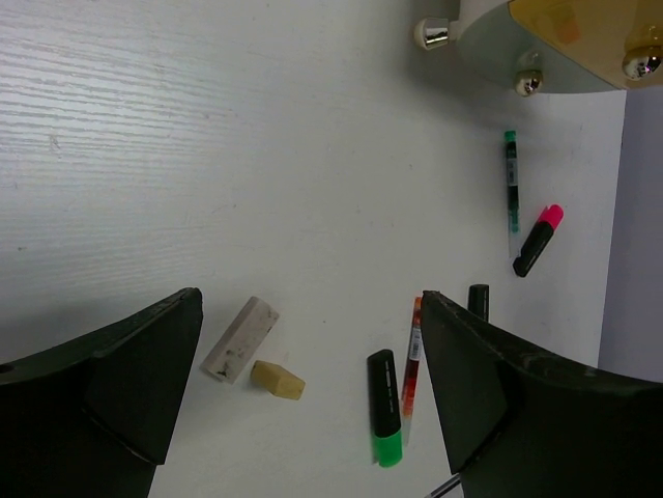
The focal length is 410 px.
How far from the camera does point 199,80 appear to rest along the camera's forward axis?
0.231 metres

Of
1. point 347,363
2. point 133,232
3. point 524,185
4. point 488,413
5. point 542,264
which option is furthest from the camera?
point 542,264

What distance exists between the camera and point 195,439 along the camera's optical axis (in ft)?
0.844

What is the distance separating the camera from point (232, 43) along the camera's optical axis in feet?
0.787

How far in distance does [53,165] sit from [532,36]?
11.54 inches

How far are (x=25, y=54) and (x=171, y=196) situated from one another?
0.293ft

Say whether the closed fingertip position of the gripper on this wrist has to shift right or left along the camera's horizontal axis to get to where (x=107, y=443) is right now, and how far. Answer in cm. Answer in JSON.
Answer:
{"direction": "left", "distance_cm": 4.1}

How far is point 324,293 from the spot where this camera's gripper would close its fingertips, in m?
0.158

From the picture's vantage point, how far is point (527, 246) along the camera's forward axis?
48.3 centimetres

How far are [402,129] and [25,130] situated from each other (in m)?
0.257

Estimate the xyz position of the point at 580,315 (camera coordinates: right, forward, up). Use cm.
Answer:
(40.1, 62.9, -9.8)

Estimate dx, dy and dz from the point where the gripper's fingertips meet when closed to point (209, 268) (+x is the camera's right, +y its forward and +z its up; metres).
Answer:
(-0.064, 0.099, 0.007)

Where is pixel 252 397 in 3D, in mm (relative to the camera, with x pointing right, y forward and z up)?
(-49, 280, -100)

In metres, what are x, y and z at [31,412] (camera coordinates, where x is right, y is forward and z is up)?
(-0.047, 0.065, -0.026)

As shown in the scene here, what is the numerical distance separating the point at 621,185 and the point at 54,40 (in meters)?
0.811

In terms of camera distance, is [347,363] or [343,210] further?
[347,363]

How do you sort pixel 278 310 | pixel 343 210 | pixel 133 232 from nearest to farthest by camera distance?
1. pixel 133 232
2. pixel 278 310
3. pixel 343 210

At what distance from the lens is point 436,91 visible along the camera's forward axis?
1.169 ft

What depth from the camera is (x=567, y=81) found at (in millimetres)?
348

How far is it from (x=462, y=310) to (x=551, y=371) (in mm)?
45

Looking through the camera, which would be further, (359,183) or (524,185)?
(524,185)

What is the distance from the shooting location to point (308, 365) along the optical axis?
0.306m

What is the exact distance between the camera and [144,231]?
0.223 metres

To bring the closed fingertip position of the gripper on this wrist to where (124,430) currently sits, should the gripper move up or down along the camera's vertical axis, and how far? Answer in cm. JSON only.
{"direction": "down", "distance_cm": 2.4}

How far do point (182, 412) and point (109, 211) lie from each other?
12.9cm

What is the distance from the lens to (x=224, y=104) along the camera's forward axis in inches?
9.51

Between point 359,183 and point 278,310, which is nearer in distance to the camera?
point 278,310
